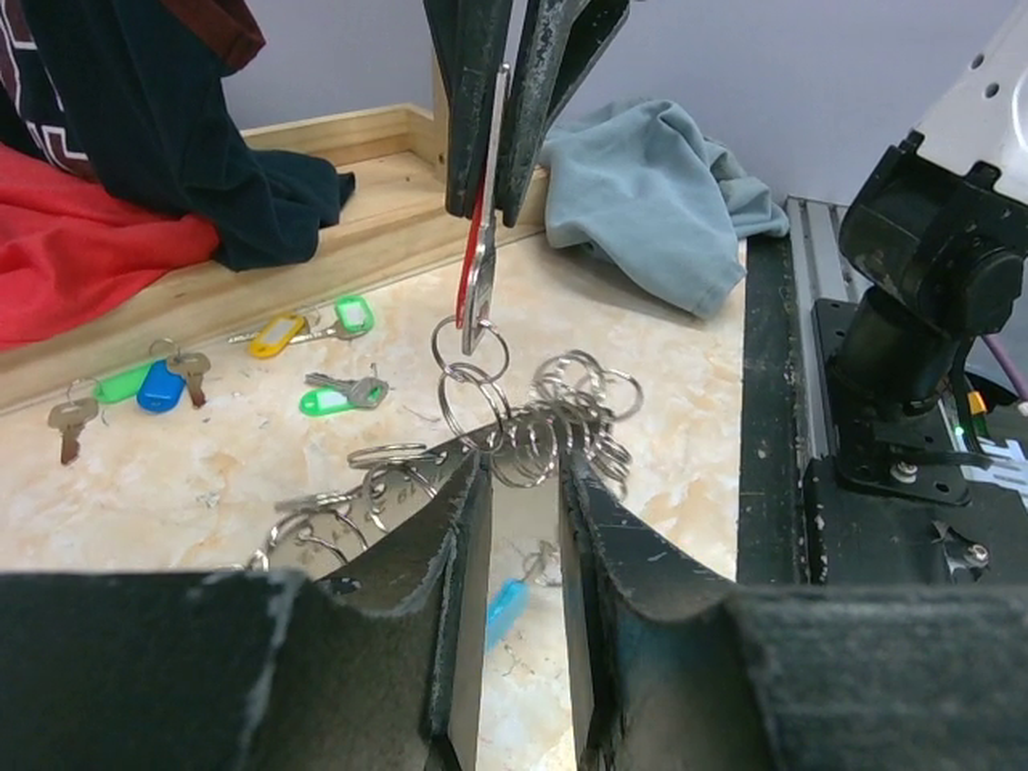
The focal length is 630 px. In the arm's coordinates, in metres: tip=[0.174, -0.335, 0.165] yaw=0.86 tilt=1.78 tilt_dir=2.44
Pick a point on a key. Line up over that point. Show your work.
Key: at (69, 416)
Spot straight below the gripper: (517, 743)
Error right in the image ≈ -0.262 m
Error up in the image ≈ 0.161 m
Image right, in the arm's axes = (cos(yaw), sin(yaw)) = (cos(0.86), sin(0.86)) = (0.652, 0.758)
Image up, in the arm's axes = (-sin(yaw), cos(yaw)) = (-0.758, 0.652)
Move = error right * image right + error up * image up = -0.262 * (0.652, 0.758) + 0.161 * (-0.758, 0.652) = (-0.293, -0.094) m
New position = tip + move = (0.174, -0.335) + (-0.293, -0.094) = (-0.119, -0.429) m
Distance to move = sqrt((-0.293)^2 + (-0.094)^2) = 0.308 m
Lined up before moving (within 0.02 m)? 0.308 >= 0.02, so no
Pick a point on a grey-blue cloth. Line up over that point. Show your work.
Grey-blue cloth: at (648, 193)
Spot straight below the gripper: (517, 743)
Error right in the image ≈ 0.094 m
Error up in the image ≈ 0.387 m
Image right, in the arm's axes = (cos(yaw), sin(yaw)) = (cos(0.86), sin(0.86)) = (0.652, 0.758)
Image up, in the arm's axes = (-sin(yaw), cos(yaw)) = (-0.758, 0.652)
Move = error right * image right + error up * image up = 0.094 * (0.652, 0.758) + 0.387 * (-0.758, 0.652) = (-0.232, 0.324) m
New position = tip + move = (0.174, -0.335) + (-0.232, 0.324) = (-0.058, -0.011) m
Distance to move = sqrt((-0.232)^2 + 0.324^2) = 0.398 m
Lined up before moving (within 0.02 m)? 0.398 >= 0.02, so no
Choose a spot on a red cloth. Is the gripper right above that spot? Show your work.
Red cloth: at (81, 249)
Spot straight below the gripper: (517, 743)
Error right in the image ≈ -0.251 m
Error up in the image ≈ 0.212 m
Image right, in the arm's axes = (cos(yaw), sin(yaw)) = (cos(0.86), sin(0.86)) = (0.652, 0.758)
Image up, in the arm's axes = (-sin(yaw), cos(yaw)) = (-0.758, 0.652)
Move = error right * image right + error up * image up = -0.251 * (0.652, 0.758) + 0.212 * (-0.758, 0.652) = (-0.324, -0.052) m
New position = tip + move = (0.174, -0.335) + (-0.324, -0.052) = (-0.150, -0.387) m
Distance to move = sqrt((-0.324)^2 + (-0.052)^2) = 0.328 m
Lined up (within 0.02 m)? 0.328 >= 0.02, so no
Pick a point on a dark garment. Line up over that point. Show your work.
Dark garment: at (137, 68)
Spot straight below the gripper: (517, 743)
Error right in the image ≈ -0.179 m
Error up in the image ≈ 0.200 m
Image right, in the arm's axes = (cos(yaw), sin(yaw)) = (cos(0.86), sin(0.86)) = (0.652, 0.758)
Image up, in the arm's axes = (-sin(yaw), cos(yaw)) = (-0.758, 0.652)
Move = error right * image right + error up * image up = -0.179 * (0.652, 0.758) + 0.200 * (-0.758, 0.652) = (-0.268, -0.005) m
New position = tip + move = (0.174, -0.335) + (-0.268, -0.005) = (-0.094, -0.340) m
Distance to move = sqrt((-0.268)^2 + (-0.005)^2) = 0.268 m
Lined up before moving (within 0.02 m)? 0.268 >= 0.02, so no
